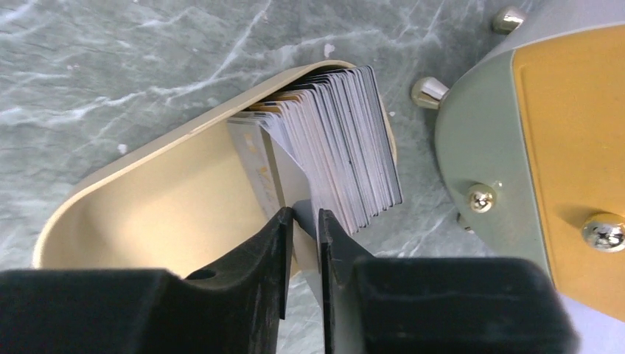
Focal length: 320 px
the spot at (306, 85) depth from viewpoint ... 16cm
depth of the spot at (493, 180) ... 24cm
the spot at (114, 142) range from camera ... 16cm
depth reading for the spot at (199, 102) ... 18cm
point-to-point distance the spot at (220, 34)–the spot at (493, 180) ... 21cm
range to the spot at (220, 34) ... 18cm
the spot at (589, 163) depth ... 17cm
